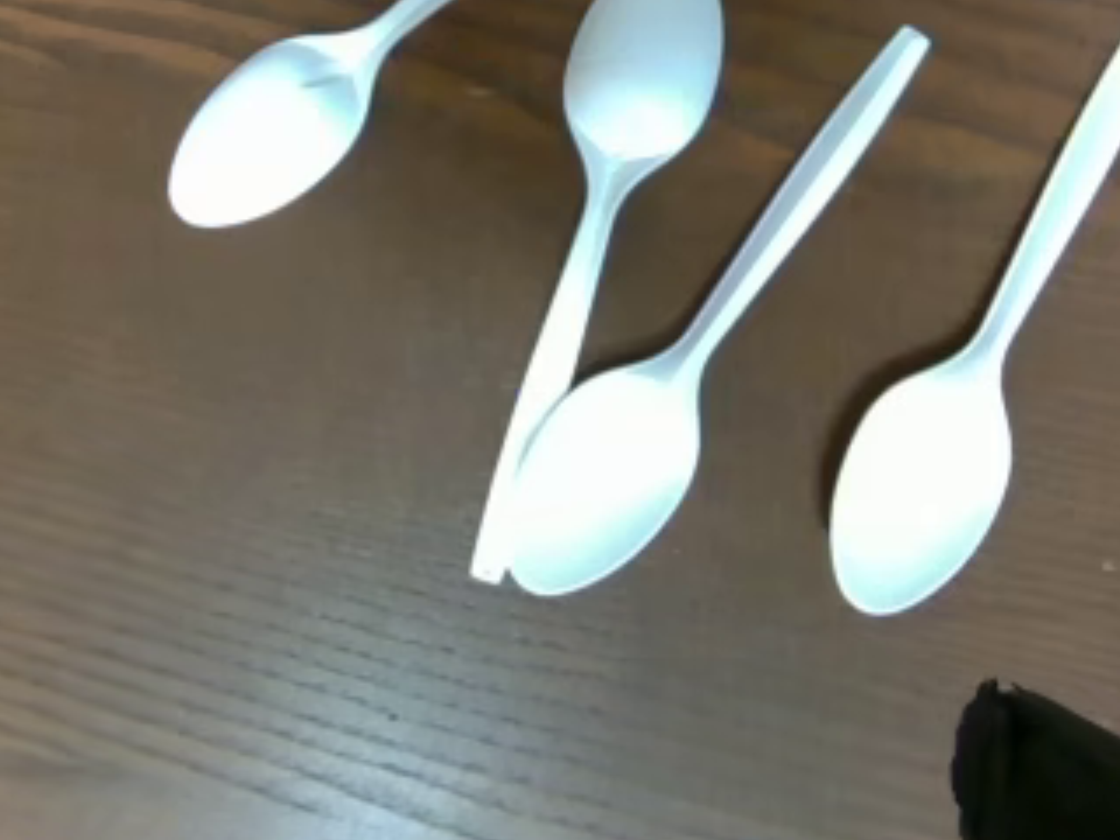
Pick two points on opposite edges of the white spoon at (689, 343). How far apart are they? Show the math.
True span ≈ 16.8 cm
Edge pixels: (526, 589), (897, 33)
Span in the image = sqrt((897 - 526)^2 + (589 - 33)^2) = 668 px
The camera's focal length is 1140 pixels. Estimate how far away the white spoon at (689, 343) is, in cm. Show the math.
Distance from the camera = focal length * true span / span in the image = 1140 * 16.8 / 668 = 28.7 cm
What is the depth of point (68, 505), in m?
0.301
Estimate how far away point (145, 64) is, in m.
0.304
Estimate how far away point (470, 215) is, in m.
0.294
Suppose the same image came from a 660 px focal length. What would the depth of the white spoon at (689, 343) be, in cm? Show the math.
Distance from the camera = focal length * true span / span in the image = 660 * 16.8 / 668 = 16.6 cm
